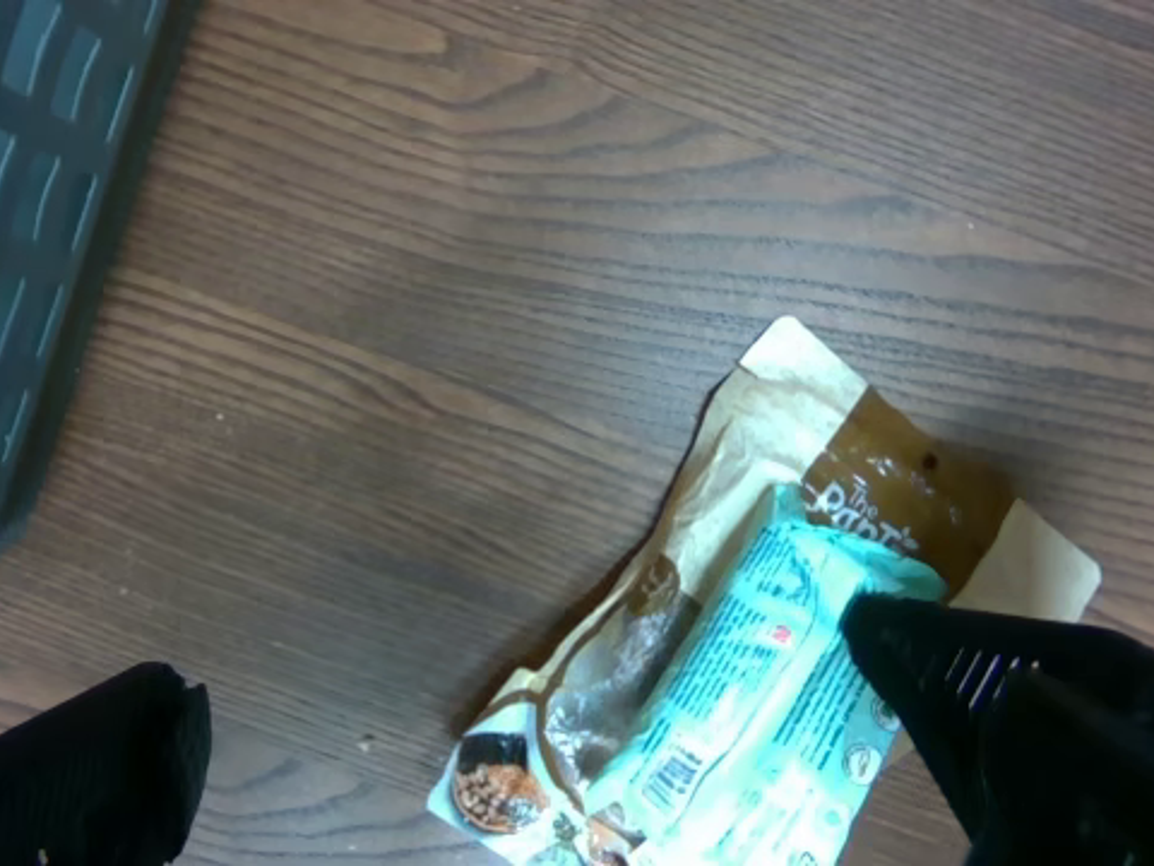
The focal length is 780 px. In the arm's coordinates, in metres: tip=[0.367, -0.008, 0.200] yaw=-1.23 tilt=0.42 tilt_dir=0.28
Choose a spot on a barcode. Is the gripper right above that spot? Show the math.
Barcode: at (669, 785)
Where the gripper would land: (549, 502)
Error right in the image ~ 0.041 m
Error up in the image ~ -0.089 m
Image right, in the arm's axes = (cos(yaw), sin(yaw)) = (cos(-1.23), sin(-1.23)) = (0.334, -0.942)
Image up, in the arm's axes = (-sin(yaw), cos(yaw)) = (0.942, 0.334)
Move = error right * image right + error up * image up = 0.041 * (0.334, -0.942) + (-0.089) * (0.942, 0.334) = (-0.070, -0.068) m
Goal = tip + move = (0.367, -0.008) + (-0.070, -0.068) = (0.297, -0.076) m
Distance to move = sqrt((-0.070)**2 + (-0.068)**2) = 0.098 m
Lined up (within 0.02 m)? 0.098 >= 0.02, so no
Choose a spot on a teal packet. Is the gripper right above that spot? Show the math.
Teal packet: at (739, 778)
Where the gripper would land: (549, 502)
Error right in the image ~ 0.063 m
Error up in the image ~ -0.085 m
Image right, in the arm's axes = (cos(yaw), sin(yaw)) = (cos(-1.23), sin(-1.23)) = (0.334, -0.942)
Image up, in the arm's axes = (-sin(yaw), cos(yaw)) = (0.942, 0.334)
Move = error right * image right + error up * image up = 0.063 * (0.334, -0.942) + (-0.085) * (0.942, 0.334) = (-0.059, -0.088) m
Goal = tip + move = (0.367, -0.008) + (-0.059, -0.088) = (0.308, -0.096) m
Distance to move = sqrt((-0.059)**2 + (-0.088)**2) = 0.106 m
Lined up (within 0.02 m)? 0.106 >= 0.02, so no
